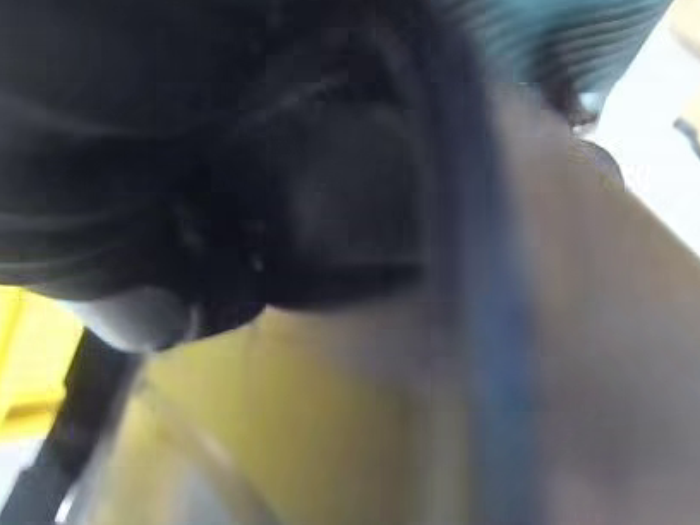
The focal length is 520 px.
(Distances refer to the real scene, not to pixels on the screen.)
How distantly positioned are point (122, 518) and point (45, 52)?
15.2cm

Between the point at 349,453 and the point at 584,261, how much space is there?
4.5cm

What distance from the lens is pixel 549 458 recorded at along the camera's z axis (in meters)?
0.073

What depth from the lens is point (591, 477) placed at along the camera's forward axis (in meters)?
0.073

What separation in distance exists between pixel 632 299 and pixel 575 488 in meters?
0.032

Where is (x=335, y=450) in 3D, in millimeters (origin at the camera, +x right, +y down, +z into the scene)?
(-2, 30, 82)

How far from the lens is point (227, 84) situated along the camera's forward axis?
5.7 cm

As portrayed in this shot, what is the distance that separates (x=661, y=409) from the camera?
80 mm

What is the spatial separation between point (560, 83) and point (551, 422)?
0.131 meters

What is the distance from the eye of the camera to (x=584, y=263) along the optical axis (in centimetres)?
7.3

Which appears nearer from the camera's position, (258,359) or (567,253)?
(567,253)

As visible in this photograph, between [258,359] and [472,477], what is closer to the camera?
[472,477]

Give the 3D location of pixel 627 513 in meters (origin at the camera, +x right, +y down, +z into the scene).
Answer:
(0.039, 0.035, 0.070)

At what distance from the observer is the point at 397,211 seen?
64 millimetres

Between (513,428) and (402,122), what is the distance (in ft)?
0.148

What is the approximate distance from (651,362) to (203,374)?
9.4 cm

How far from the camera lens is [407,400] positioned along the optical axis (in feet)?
0.264

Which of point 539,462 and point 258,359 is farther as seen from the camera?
point 258,359

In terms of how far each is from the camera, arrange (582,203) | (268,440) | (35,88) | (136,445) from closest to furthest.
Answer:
(35,88)
(582,203)
(268,440)
(136,445)

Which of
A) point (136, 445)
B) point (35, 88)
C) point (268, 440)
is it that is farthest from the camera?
point (136, 445)

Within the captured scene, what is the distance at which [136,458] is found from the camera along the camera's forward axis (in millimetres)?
150

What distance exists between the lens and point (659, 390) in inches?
3.22

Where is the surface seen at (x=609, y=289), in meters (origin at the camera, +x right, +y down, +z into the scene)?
(0.041, 0.004, 0.081)
